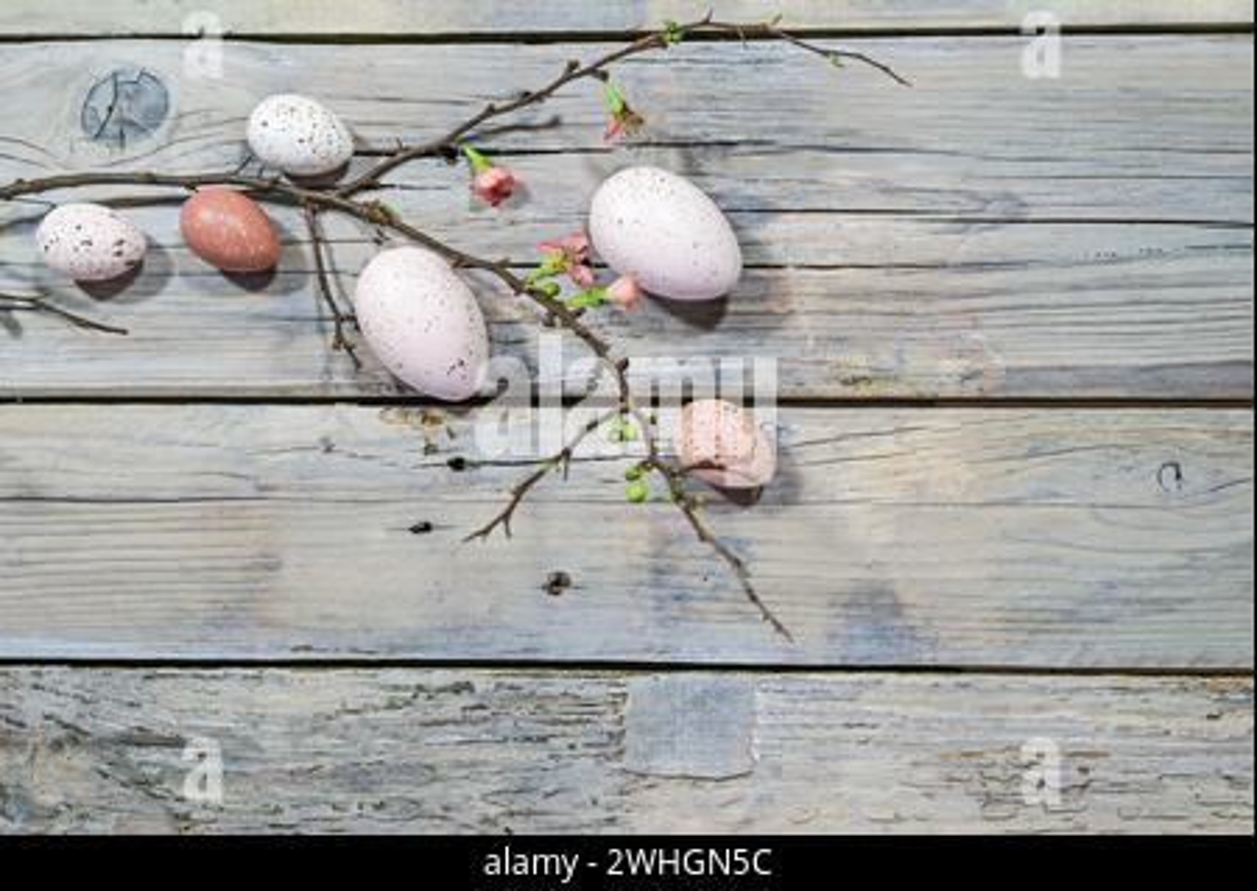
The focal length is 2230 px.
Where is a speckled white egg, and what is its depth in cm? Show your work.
Location: (423, 322)
Opposite edges: (378, 255), (473, 395)
Apparent size = √((473 − 378)² + (395 − 255)²) = 169 px
Actual size ≈ 5.9 cm
Distance from the camera = focal length × actual size ÷ apparent size = 2230 × 5.9 ÷ 169 = 77.9 cm
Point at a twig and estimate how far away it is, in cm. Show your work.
Location: (596, 71)
Opposite edges: (344, 188), (886, 65)
Apparent size = √((886 − 344)² + (188 − 65)²) = 556 px
Actual size ≈ 20.3 cm
Distance from the camera = focal length × actual size ÷ apparent size = 2230 × 20.3 ÷ 556 = 81.4 cm
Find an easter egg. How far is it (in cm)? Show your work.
Location: (666, 236)
Opposite edges: (599, 191), (736, 283)
Apparent size = √((736 − 599)² + (283 − 191)²) = 165 px
Actual size ≈ 5.8 cm
Distance from the camera = focal length × actual size ÷ apparent size = 2230 × 5.8 ÷ 165 = 78.4 cm
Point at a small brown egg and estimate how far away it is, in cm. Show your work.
Location: (230, 230)
Opposite edges: (185, 205), (277, 261)
Apparent size = √((277 − 185)² + (261 − 205)²) = 108 px
Actual size ≈ 3.8 cm
Distance from the camera = focal length × actual size ÷ apparent size = 2230 × 3.8 ÷ 108 = 78.5 cm
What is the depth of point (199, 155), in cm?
82.7
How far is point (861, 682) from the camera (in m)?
0.82
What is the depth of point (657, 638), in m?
0.82
